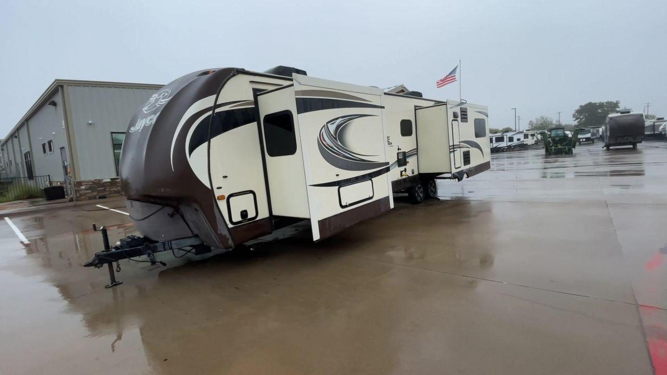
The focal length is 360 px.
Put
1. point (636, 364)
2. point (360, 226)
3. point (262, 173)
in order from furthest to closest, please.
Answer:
point (360, 226) → point (262, 173) → point (636, 364)

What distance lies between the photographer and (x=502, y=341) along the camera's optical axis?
121 inches

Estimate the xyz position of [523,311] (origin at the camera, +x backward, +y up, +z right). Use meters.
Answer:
(-3.56, -1.24, 1.90)

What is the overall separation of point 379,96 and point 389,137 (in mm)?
1741

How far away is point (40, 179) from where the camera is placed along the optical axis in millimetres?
25562

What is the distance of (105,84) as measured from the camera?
17.7 metres

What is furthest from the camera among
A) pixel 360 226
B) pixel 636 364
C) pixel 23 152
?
pixel 23 152

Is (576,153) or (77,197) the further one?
(576,153)

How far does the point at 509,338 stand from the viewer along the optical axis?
10.2ft

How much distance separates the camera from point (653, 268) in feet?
14.3

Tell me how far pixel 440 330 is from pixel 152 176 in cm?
395

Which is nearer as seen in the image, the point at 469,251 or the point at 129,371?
the point at 129,371

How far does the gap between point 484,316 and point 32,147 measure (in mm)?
33625

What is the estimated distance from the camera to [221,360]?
10.3 feet

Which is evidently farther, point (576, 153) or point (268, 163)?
point (576, 153)

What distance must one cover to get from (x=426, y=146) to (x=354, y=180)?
14.3 ft

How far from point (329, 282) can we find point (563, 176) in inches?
483

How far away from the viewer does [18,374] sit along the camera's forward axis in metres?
3.14

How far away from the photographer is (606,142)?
93.2 ft

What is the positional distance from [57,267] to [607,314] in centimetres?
812

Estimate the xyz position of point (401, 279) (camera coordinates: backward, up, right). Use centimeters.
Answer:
(-466, -121, 89)

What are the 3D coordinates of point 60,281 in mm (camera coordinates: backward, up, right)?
(-5602, -1481, -4307)

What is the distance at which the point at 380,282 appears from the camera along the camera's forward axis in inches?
182
